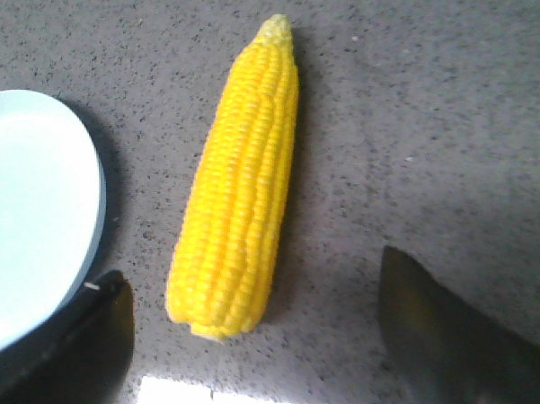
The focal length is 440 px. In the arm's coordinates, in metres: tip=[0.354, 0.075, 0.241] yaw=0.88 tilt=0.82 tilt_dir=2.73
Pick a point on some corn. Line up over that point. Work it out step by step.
Corn: pixel (239, 180)
Going straight down, the gripper lands at: (331, 336)
Error right in the image ≈ -0.030 m
Error up in the image ≈ 0.070 m
Image right, in the arm's axes = (cos(yaw), sin(yaw)) = (cos(0.88), sin(0.88)) = (0.637, 0.771)
Image up, in the arm's axes = (-sin(yaw), cos(yaw)) = (-0.771, 0.637)
Move = error right × image right + error up × image up = -0.030 × (0.637, 0.771) + 0.070 × (-0.771, 0.637) = (-0.073, 0.021) m
New position = tip + move = (0.354, 0.075) + (-0.073, 0.021) = (0.281, 0.096) m
Length of the move = √((-0.073)² + 0.021²) = 0.076 m
Lined up to begin with (within 0.02 m)? 0.076 ≥ 0.02, so no
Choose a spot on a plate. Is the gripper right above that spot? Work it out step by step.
Plate: pixel (29, 215)
Going straight down, the gripper lands at: (331, 336)
Error right in the image ≈ -0.191 m
Error up in the image ≈ 0.083 m
Image right, in the arm's axes = (cos(yaw), sin(yaw)) = (cos(0.88), sin(0.88)) = (0.637, 0.771)
Image up, in the arm's axes = (-sin(yaw), cos(yaw)) = (-0.771, 0.637)
Move = error right × image right + error up × image up = -0.191 × (0.637, 0.771) + 0.083 × (-0.771, 0.637) = (-0.186, -0.094) m
New position = tip + move = (0.354, 0.075) + (-0.186, -0.094) = (0.168, -0.019) m
Length of the move = √((-0.186)² + (-0.094)²) = 0.208 m
Lined up (within 0.02 m)? 0.208 ≥ 0.02, so no
